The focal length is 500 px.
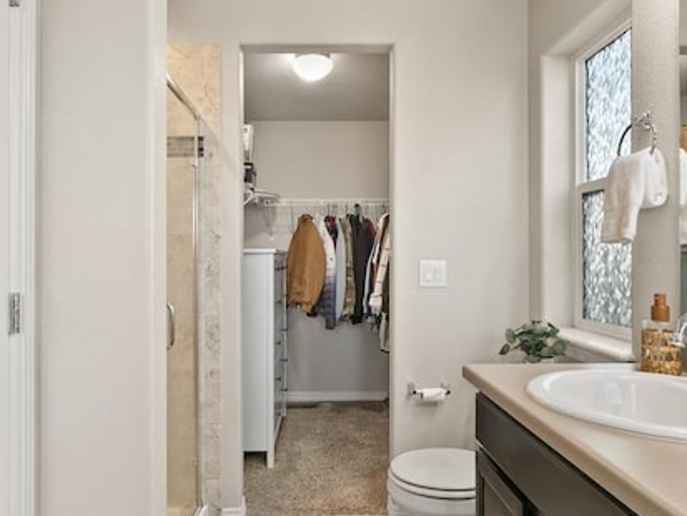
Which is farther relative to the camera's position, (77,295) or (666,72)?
(666,72)

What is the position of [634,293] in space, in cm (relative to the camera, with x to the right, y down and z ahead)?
(93, 11, 165)

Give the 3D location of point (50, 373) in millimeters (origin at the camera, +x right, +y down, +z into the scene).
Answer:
(-706, 278, 1195)

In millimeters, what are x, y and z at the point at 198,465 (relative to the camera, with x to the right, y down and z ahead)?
(-659, 937, 2277)

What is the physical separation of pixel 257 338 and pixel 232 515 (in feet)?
3.03

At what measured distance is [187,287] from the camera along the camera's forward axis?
2.12 meters

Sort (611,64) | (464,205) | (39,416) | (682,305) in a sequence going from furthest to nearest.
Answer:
(464,205), (611,64), (682,305), (39,416)

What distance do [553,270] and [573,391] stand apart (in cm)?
108

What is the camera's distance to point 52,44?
1180 millimetres

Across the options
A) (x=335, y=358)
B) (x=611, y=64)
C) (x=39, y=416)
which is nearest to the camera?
(x=39, y=416)

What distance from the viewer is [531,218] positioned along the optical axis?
2370 millimetres

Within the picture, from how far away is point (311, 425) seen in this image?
3.69 m

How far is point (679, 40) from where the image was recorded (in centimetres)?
145

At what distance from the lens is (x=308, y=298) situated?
3.85m

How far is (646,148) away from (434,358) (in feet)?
4.06

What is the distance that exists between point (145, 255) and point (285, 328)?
107 inches

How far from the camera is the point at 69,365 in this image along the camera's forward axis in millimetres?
1199

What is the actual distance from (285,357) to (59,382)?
2602 mm

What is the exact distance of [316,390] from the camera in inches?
167

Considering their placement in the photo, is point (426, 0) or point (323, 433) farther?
point (323, 433)

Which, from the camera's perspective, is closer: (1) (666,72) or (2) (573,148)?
(1) (666,72)

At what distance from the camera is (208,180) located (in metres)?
2.33

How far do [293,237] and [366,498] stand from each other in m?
2.02
